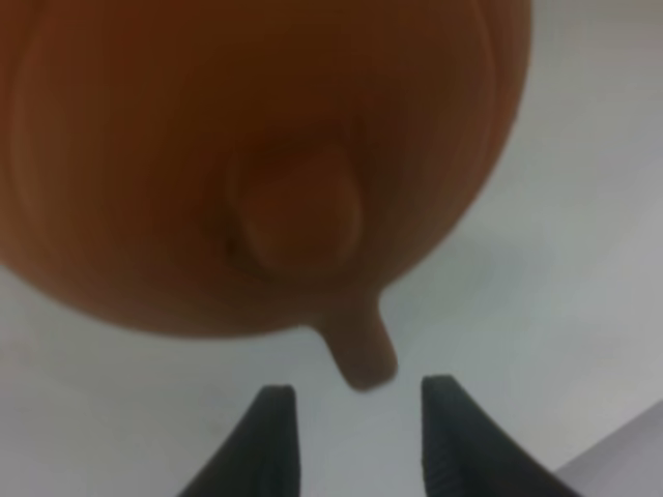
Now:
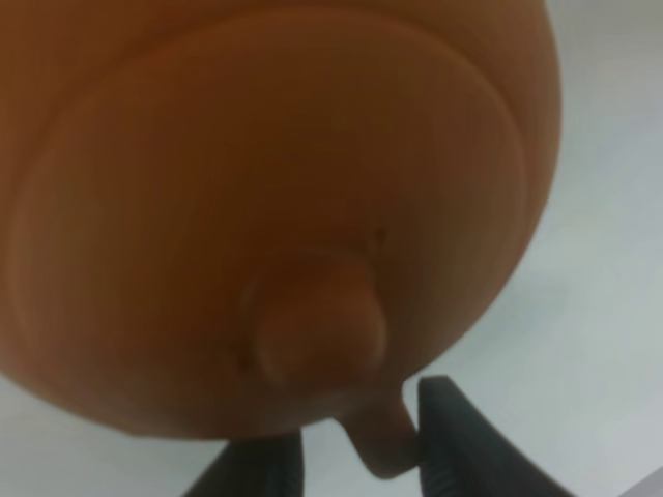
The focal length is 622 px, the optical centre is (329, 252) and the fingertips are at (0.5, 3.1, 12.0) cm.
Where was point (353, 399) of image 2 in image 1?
[331, 299]
